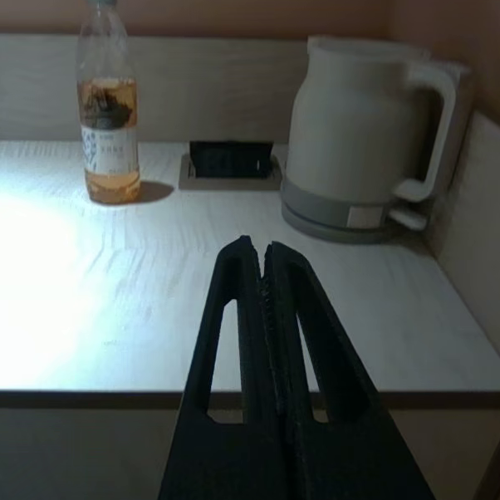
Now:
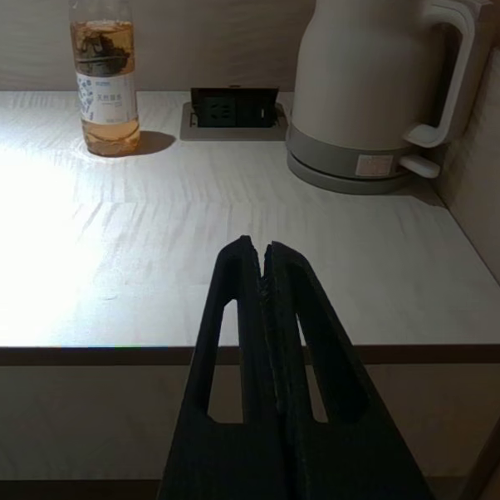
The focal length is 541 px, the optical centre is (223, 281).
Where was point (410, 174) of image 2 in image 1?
[399, 226]
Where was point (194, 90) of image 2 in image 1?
[193, 143]
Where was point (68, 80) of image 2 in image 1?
[73, 132]
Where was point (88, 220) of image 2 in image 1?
[89, 266]
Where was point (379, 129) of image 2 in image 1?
[368, 184]
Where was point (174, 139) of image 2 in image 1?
[173, 188]
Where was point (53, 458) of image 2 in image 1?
out of view
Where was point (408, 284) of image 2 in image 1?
[397, 331]
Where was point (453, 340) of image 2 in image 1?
[442, 386]
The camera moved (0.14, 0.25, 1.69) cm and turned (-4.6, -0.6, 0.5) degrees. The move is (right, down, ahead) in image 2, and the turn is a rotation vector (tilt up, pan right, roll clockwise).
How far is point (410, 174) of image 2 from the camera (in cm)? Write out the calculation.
Match in image 1: (399, 226)
Lens distortion: small
Without the rotation = (399, 226) rotated by (4.6, 0.6, -0.5) degrees = (407, 180)
Disparity in y = 180 - 174 = 6 px, too small to triangulate
Estimated depth ≈ 56.1 cm
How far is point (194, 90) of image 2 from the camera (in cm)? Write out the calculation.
Match in image 1: (193, 143)
Lens distortion: small
Without the rotation = (193, 143) rotated by (4.6, 0.6, -0.5) degrees = (197, 96)
Disparity in y = 96 - 90 = 6 px, too small to triangulate
Estimated depth ≈ 68.9 cm
